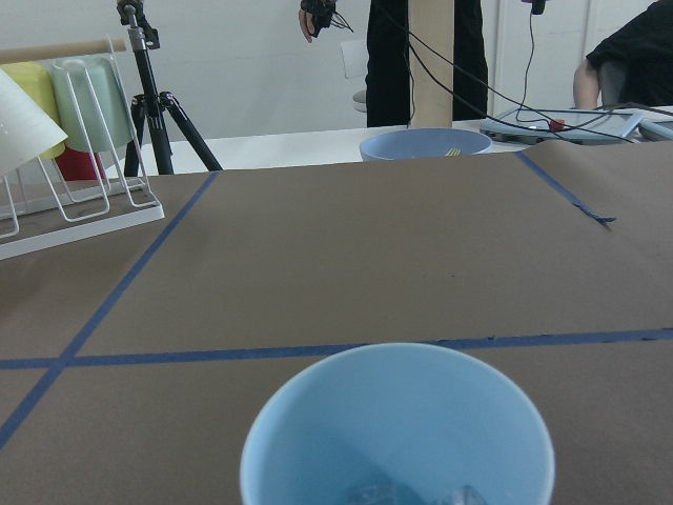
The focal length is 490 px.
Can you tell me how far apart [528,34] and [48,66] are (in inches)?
91.64

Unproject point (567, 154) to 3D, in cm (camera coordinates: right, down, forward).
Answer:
(28.4, -12.5, 60.4)

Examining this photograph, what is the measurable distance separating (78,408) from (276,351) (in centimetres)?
11.2

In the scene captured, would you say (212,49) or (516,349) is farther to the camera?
(212,49)

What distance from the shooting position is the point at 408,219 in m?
0.47

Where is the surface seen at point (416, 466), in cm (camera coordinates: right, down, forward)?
(3.1, 8.3, 19.3)

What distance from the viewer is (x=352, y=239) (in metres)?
0.44

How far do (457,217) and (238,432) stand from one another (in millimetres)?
301

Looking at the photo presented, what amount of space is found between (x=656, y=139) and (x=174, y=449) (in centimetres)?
106.9

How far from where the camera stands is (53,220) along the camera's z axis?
530mm

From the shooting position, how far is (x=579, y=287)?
34.0 cm

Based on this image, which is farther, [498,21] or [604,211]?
[498,21]

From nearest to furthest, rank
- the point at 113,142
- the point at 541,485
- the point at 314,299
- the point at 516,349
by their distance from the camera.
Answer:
the point at 541,485 < the point at 516,349 < the point at 314,299 < the point at 113,142

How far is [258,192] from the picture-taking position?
0.57 metres

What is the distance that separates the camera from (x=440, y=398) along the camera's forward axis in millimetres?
183

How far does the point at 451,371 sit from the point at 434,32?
1.10m

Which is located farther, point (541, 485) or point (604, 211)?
point (604, 211)

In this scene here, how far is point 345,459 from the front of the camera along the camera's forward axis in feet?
0.63

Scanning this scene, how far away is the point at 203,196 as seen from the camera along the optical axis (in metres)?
0.58

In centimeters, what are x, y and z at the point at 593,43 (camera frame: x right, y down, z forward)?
(122.2, -100.9, 232.2)

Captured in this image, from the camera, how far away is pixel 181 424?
0.829ft

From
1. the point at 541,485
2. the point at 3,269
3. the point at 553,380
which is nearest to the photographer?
the point at 541,485

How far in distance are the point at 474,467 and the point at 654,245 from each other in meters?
0.30
